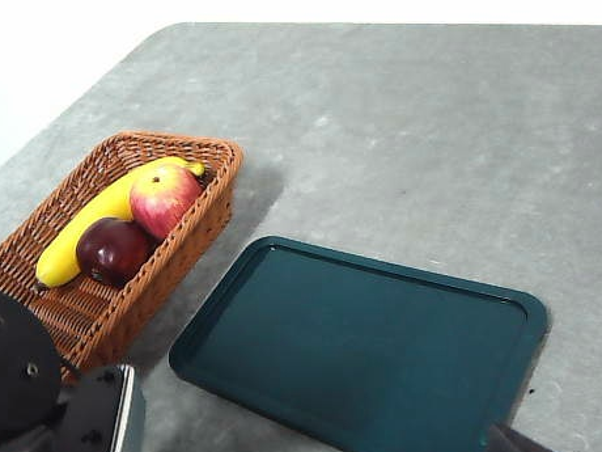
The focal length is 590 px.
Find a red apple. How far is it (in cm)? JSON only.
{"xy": [164, 193], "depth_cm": 53.7}
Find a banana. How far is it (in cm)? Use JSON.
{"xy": [56, 267], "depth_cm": 55.9}
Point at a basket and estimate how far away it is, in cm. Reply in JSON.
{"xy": [77, 304], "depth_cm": 57.0}
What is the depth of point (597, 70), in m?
0.589
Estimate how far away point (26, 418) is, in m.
0.241
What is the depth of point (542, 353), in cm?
41.1
